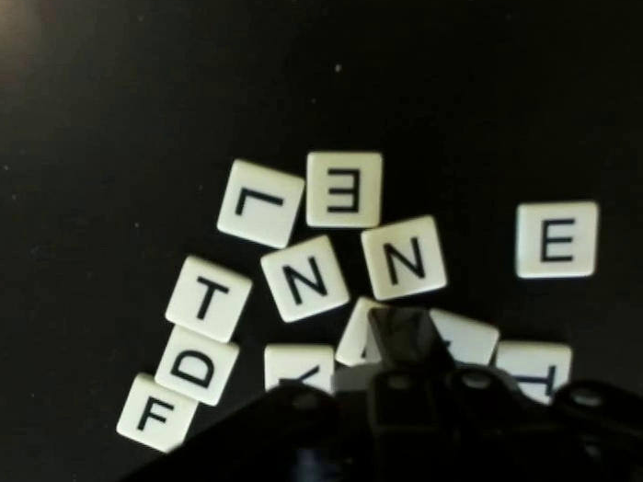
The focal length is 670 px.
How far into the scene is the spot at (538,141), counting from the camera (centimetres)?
16.8
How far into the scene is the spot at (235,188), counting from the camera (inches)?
6.7
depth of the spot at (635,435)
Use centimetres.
11.2
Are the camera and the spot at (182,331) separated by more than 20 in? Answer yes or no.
No
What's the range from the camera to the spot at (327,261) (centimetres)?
17.3
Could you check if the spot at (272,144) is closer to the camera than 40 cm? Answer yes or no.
Yes
